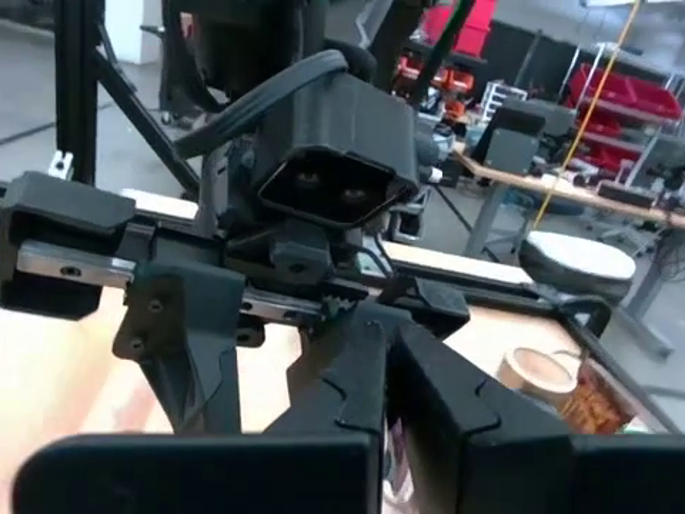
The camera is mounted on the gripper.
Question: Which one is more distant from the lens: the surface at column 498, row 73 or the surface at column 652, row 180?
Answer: the surface at column 498, row 73

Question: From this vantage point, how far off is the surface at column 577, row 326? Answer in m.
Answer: 0.70 m

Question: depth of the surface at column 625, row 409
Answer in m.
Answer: 0.35 m

